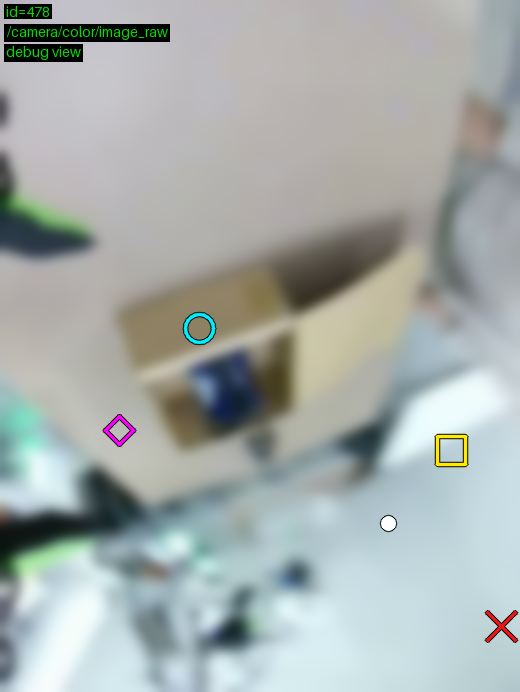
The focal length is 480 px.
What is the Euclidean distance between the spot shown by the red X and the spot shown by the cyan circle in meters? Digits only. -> 3.23
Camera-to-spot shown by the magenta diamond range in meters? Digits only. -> 0.75
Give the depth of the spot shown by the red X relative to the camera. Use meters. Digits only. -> 2.55
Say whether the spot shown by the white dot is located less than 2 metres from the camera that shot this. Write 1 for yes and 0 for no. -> 0
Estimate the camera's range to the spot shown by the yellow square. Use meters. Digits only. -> 2.78
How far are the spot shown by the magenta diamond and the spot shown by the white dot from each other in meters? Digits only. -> 2.92
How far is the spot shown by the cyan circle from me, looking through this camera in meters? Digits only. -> 0.53
